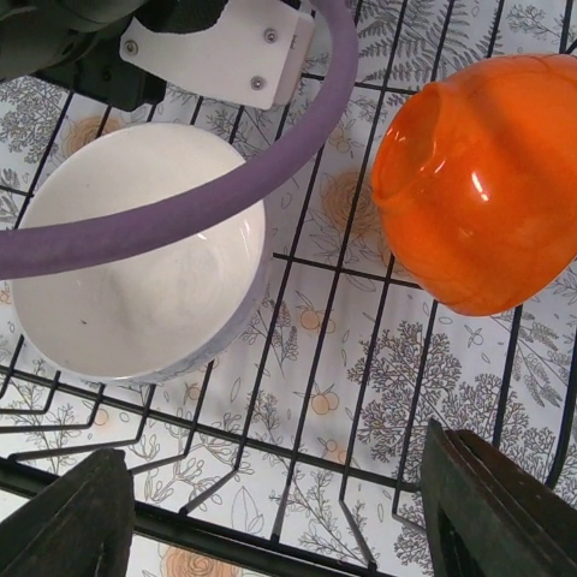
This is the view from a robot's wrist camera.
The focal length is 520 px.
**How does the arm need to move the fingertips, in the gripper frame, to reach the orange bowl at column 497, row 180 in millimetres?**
Right: 81 millimetres, up: 28 millimetres, forward: 118 millimetres

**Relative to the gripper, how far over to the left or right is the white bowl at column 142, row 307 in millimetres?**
Left: 70 millimetres

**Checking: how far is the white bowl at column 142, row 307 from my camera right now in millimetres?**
About 271 millimetres

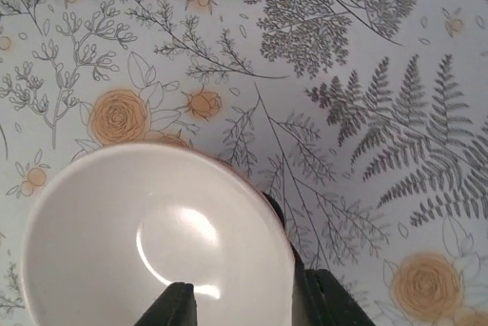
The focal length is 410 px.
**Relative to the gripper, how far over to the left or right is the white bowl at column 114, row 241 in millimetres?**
Left: 66 millimetres

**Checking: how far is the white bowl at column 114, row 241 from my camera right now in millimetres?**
About 210 millimetres

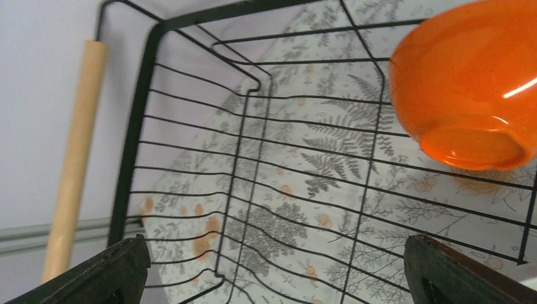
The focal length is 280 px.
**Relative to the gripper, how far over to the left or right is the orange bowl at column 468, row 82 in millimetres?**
Right: 103 millimetres

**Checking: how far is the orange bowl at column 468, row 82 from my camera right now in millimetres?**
About 144 millimetres

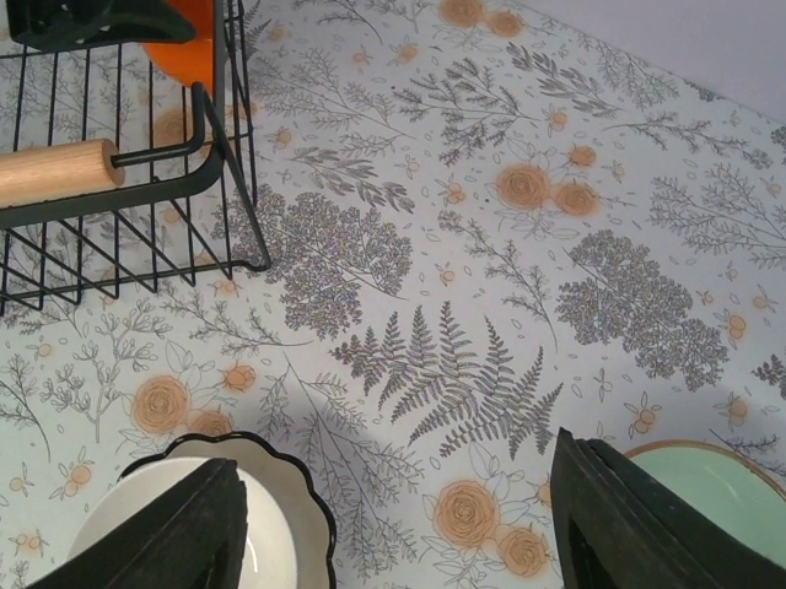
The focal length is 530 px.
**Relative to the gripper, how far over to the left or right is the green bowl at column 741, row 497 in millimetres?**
Right: 181 millimetres

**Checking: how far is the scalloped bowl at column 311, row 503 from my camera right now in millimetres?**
About 292 millimetres

